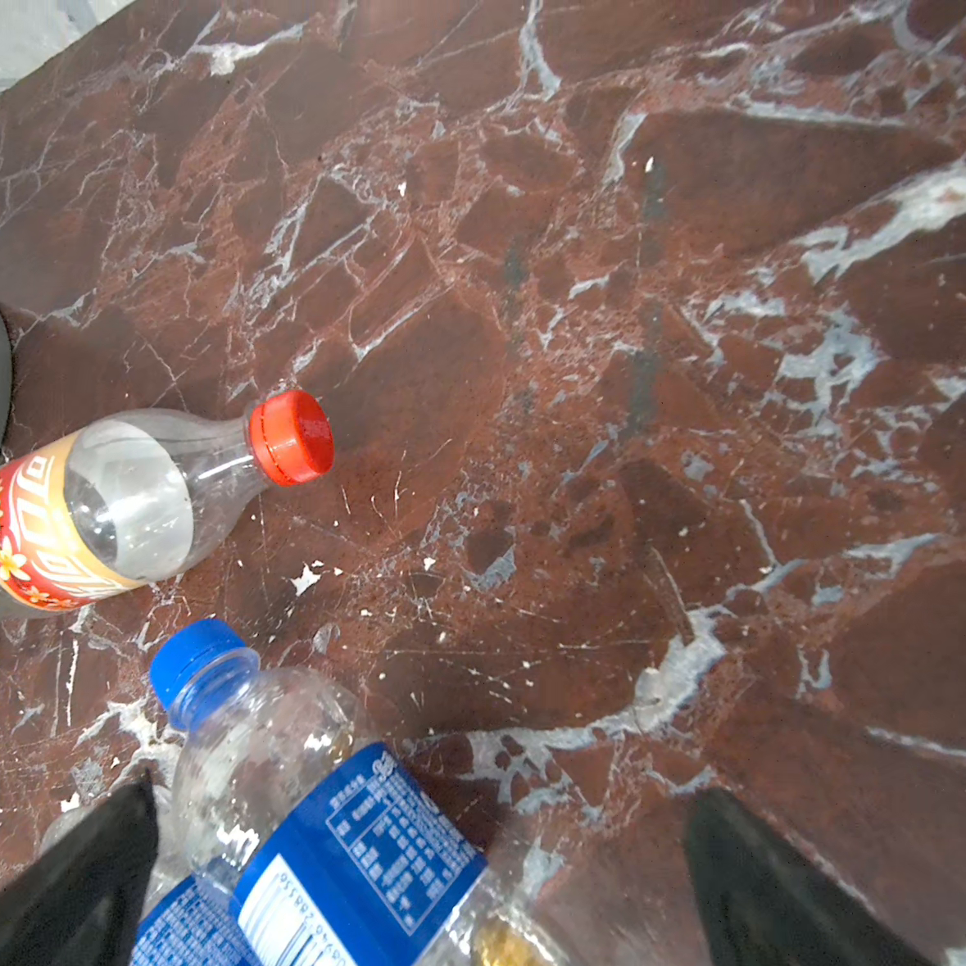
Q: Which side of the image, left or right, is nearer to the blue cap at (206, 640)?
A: left
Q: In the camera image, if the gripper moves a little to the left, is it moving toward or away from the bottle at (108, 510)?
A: toward
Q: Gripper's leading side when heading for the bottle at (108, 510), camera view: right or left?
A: left
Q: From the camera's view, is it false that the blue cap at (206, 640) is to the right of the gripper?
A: yes
